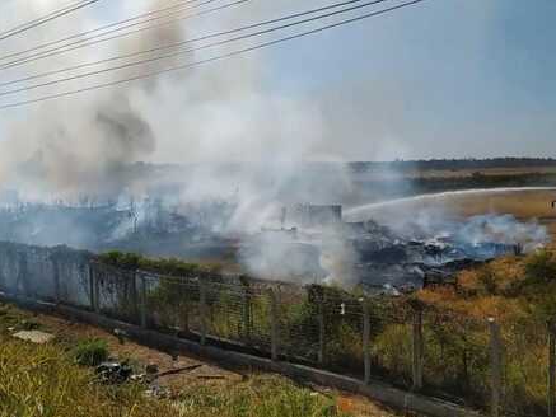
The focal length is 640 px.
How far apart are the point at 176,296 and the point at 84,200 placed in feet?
110

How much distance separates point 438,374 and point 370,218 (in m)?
41.1

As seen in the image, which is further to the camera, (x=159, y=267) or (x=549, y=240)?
(x=549, y=240)

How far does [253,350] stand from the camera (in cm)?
1206

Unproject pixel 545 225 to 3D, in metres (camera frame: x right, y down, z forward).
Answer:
(17.02, 1.10, 39.56)

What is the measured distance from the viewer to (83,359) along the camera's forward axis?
10563 millimetres

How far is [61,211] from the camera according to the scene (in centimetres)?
3813

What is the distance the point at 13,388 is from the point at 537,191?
7312 centimetres

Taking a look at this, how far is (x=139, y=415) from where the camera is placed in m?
4.24

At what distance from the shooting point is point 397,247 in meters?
28.4

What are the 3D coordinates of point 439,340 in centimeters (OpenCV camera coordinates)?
(242, 198, 941)

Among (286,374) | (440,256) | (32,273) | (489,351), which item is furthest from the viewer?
(440,256)

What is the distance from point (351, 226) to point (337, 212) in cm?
329

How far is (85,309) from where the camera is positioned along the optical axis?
1630cm

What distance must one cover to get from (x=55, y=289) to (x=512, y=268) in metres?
14.9

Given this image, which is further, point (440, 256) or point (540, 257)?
point (440, 256)

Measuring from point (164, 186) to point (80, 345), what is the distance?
162 feet

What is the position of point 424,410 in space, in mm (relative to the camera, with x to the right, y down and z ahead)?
(2071, 2856, 8887)

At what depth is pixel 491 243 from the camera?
104 feet

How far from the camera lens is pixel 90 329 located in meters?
15.0

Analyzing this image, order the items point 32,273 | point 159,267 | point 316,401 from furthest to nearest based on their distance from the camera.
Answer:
point 32,273 → point 159,267 → point 316,401

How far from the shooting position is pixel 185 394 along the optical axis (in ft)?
29.9

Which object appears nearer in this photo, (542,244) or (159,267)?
(159,267)
